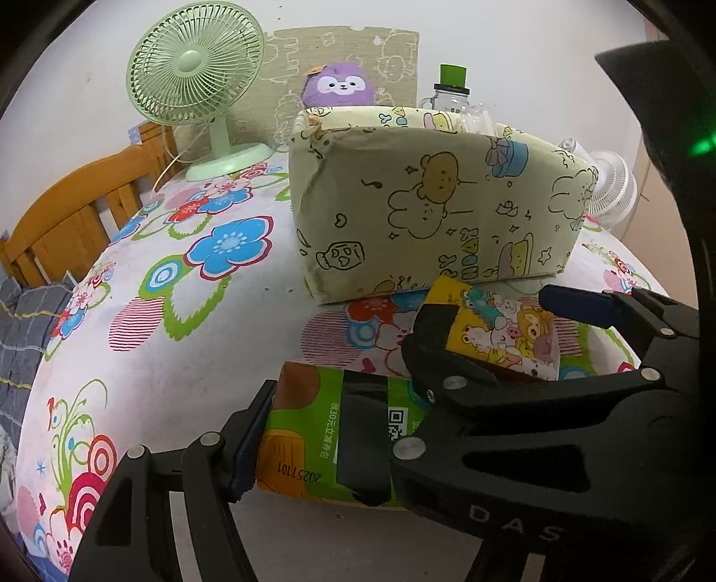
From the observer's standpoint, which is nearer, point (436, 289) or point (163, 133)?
point (436, 289)

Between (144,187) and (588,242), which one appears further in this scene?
(144,187)

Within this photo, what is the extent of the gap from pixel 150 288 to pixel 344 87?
1.514 ft

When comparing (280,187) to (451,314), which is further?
(280,187)

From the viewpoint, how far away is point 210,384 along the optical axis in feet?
0.412

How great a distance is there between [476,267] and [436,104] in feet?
1.503

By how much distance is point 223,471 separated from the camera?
6.2 centimetres

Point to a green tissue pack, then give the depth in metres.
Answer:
[304, 443], 0.083 metres

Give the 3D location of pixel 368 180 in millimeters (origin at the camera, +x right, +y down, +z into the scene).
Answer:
(3, -54, 103)

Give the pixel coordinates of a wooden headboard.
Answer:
[67,215]

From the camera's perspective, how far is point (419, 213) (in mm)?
119

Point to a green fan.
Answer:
(193, 67)

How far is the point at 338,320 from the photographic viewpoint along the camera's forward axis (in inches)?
6.11

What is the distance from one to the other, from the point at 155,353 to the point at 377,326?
0.141m

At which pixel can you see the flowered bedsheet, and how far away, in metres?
[179,358], 0.136 metres

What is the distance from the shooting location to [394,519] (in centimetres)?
8.4

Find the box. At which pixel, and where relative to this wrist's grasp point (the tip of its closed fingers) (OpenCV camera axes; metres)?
(425, 211), offset (0.030, -0.082, -0.012)

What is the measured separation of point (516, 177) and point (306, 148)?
0.338 ft

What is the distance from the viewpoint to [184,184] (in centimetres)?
37.1

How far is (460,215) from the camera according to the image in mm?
124

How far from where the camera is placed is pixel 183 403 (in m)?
0.117

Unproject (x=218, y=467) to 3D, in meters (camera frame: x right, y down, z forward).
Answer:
(-0.041, 0.045, 0.063)
